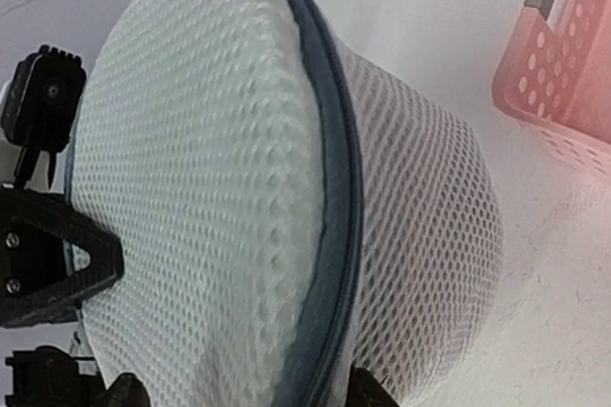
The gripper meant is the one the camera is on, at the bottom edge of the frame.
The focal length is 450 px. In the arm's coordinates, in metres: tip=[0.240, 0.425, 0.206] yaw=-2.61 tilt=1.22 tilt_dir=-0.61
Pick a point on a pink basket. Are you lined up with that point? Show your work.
Pink basket: pixel (585, 69)
Where the gripper would land if it went straight down: (518, 378)
Error right in the picture ≈ 0.105 m
Error up in the picture ≈ 0.171 m
Picture right, in the arm's axes = (cos(yaw), sin(yaw)) = (cos(-2.61), sin(-2.61)) = (-0.862, -0.507)
Picture up, in the arm's axes = (-sin(yaw), cos(yaw)) = (0.507, -0.862)
Move = error right * picture right + error up * picture up = 0.105 * (-0.862, -0.507) + 0.171 * (0.507, -0.862) = (-0.004, -0.201) m
New position = tip + move = (0.240, 0.425) + (-0.004, -0.201) = (0.236, 0.224) m
Distance to move = sqrt((-0.004)^2 + (-0.201)^2) = 0.201 m
Lined up (within 0.02 m)? 0.201 >= 0.02, so no
